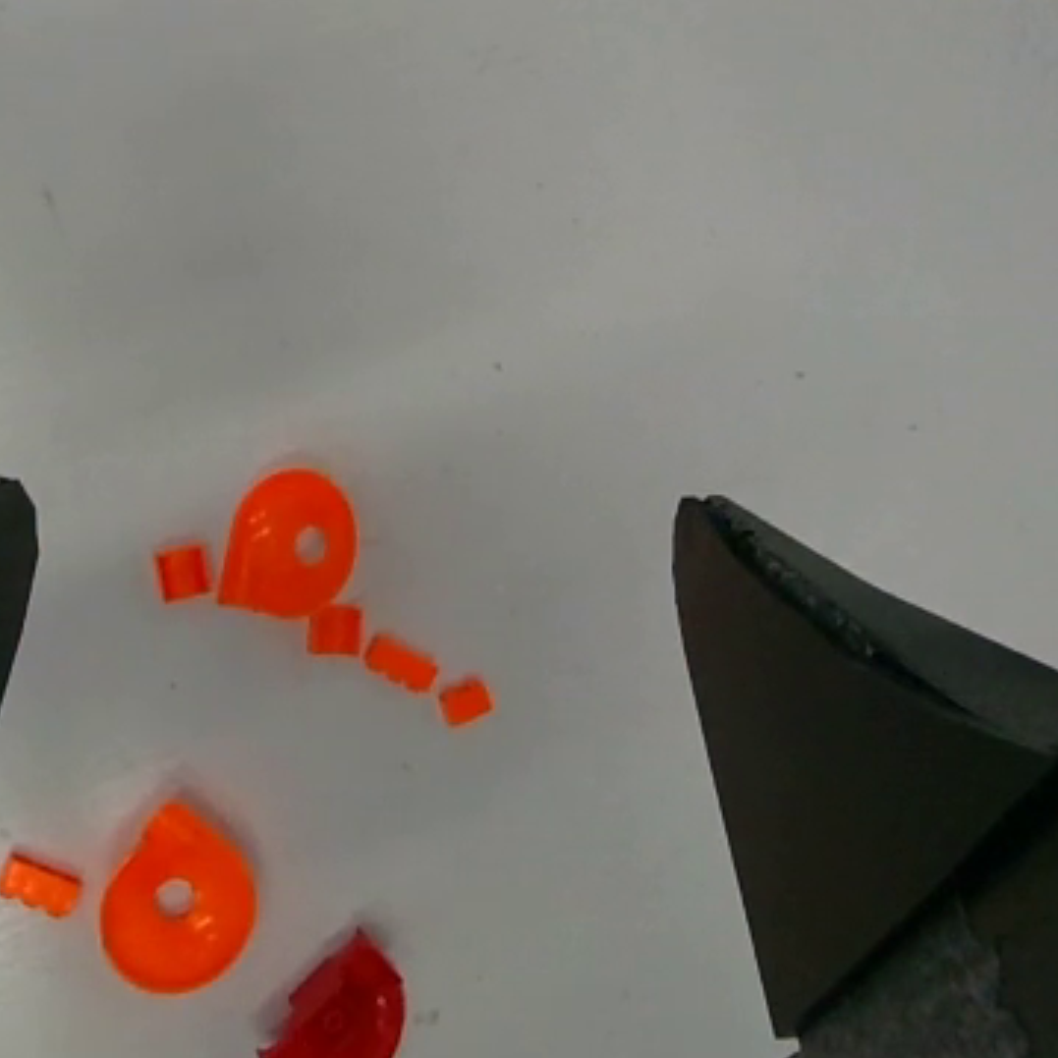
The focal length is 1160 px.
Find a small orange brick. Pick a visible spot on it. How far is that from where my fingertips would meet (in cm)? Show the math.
Where the fingertips would meet: pixel (351, 513), depth ≈ 14.9 cm
Small orange brick: pixel (396, 661), depth ≈ 39.0 cm
Ahead = object depth − fingertip depth = 39.0 − 14.9 = 24.1 cm
Right of the fingertips ≈ 0.6 cm
Down from the fingertips ≈ 7.9 cm
Total distance = √(ahead² + right² + down²) = √(24.1² + 0.6² + 7.9²) = 25.4 cm
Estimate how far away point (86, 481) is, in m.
0.371
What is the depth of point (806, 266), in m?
0.462
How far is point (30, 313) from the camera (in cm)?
37.0
